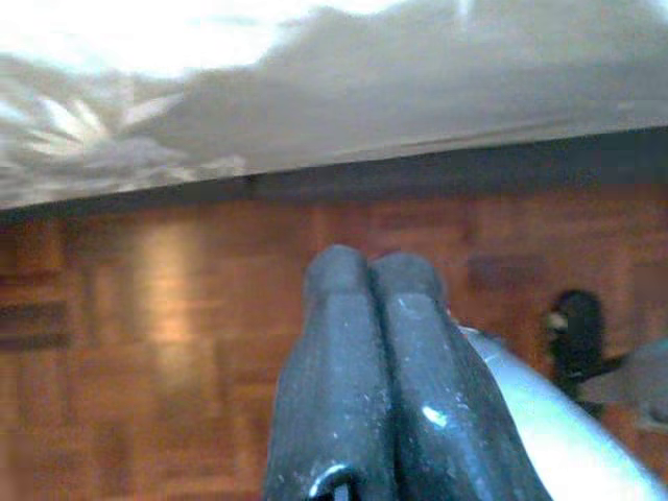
**In terms of depth, which comes first from the camera: the spot at pixel (72, 348) or the spot at pixel (109, 44)?**
Pretty sure it's the spot at pixel (109, 44).

**Could you check if the reddish parquet floor at (157, 343) is closer to the camera than 40 centimetres? (yes/no)**
No.

**How far is the spot at pixel (54, 36) from me, looking through this camera?**
Estimated at 26.0 centimetres.

**Does the gap between the lens and the spot at pixel (423, 285) exceed 20 centimetres? (yes/no)**
No.

**Please verify whether the lens is less than 55 centimetres from the spot at pixel (251, 356). (yes/no)**
No.

**Estimate the distance between the camera and the spot at pixel (426, 312).**
Depth: 7.0 centimetres.

**Let me know the depth of the spot at pixel (438, 286).**
The spot at pixel (438, 286) sits about 8.4 centimetres away.

**What is the true 3D distance from the spot at pixel (54, 36) to the reddish parquet floor at (157, 343)?**
Close to 56.2 centimetres.

